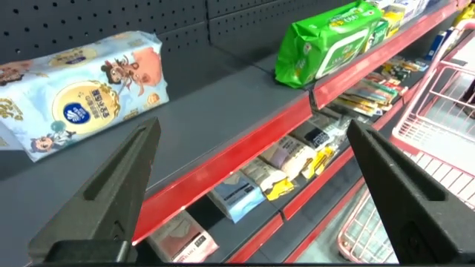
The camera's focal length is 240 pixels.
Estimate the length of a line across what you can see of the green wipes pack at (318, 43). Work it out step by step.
True size ≈ 22.4 cm
Endpoints: (274, 66), (381, 12)
Size in the image = √((381 - 274)² + (66 - 12)²) = 120 px
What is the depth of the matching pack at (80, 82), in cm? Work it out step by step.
True size ≈ 12.2 cm
Endpoints: (71, 49), (94, 133)
Size in the image = √((94 - 71)² + (133 - 49)²) = 87 px
Depth = focal length · true size / size in the image = 240 · 12.2 / 87 = 33.7 cm
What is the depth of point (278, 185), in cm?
78.2
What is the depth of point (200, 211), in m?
0.742
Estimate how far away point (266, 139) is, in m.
0.394
